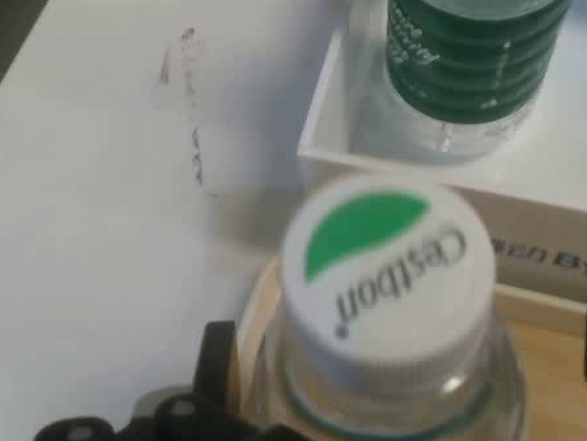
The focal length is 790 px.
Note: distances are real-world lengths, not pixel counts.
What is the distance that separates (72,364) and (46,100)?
0.13 m

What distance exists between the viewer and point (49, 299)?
1.053 ft

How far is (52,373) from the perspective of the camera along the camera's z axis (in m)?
0.31

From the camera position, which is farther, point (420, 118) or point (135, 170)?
point (135, 170)

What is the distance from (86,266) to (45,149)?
0.202ft

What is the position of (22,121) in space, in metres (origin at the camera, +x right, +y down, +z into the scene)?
(-0.123, -0.045, 0.357)

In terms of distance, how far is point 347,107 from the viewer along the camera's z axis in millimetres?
302

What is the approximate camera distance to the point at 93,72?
36.5 cm

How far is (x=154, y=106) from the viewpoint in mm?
354

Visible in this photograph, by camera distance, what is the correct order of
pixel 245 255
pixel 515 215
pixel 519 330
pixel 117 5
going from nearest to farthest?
pixel 515 215 < pixel 519 330 < pixel 245 255 < pixel 117 5

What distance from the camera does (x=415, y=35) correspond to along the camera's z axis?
0.26 meters

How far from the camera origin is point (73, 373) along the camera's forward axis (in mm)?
307

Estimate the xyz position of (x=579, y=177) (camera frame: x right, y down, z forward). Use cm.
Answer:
(11.3, -1.7, 31.9)

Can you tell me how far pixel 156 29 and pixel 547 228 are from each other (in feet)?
0.69

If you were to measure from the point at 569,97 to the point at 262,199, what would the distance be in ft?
0.44

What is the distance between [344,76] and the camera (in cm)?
28.2

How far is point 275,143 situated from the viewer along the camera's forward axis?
13.39 inches

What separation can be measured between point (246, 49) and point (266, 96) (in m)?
0.03

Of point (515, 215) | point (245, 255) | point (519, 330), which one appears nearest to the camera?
point (515, 215)

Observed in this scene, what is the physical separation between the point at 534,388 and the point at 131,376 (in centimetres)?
14.9

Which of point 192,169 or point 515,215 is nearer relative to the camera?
point 515,215

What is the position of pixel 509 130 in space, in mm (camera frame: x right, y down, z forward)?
(84, -35, 312)

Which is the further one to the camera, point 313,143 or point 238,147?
point 238,147
